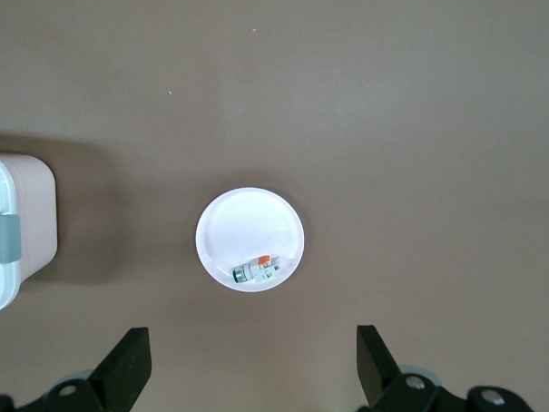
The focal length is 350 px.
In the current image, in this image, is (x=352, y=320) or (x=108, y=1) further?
(x=352, y=320)

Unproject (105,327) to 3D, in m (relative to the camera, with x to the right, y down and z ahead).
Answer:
(-0.316, 0.227, 0.655)

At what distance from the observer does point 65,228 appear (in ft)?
2.032

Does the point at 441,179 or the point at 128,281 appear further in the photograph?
the point at 128,281

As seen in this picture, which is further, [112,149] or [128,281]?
[128,281]

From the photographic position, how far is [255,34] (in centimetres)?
55.1

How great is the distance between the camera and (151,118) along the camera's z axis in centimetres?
58.0

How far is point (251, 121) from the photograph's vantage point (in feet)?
1.891

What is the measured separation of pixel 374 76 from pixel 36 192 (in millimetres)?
556

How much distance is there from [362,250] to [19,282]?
0.529 metres

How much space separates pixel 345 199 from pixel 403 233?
0.392ft

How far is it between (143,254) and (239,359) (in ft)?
0.870

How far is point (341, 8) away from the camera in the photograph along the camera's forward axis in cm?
54.1

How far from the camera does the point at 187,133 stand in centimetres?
58.3

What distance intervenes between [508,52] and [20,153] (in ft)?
2.688

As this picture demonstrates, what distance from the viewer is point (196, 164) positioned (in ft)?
1.944

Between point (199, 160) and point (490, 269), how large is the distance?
545 millimetres

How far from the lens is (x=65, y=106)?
579 millimetres

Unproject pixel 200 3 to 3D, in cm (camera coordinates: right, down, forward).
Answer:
(-11.6, -31.7, 54.4)

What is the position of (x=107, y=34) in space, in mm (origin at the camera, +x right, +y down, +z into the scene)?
(-266, -273, 556)

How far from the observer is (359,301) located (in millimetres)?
633
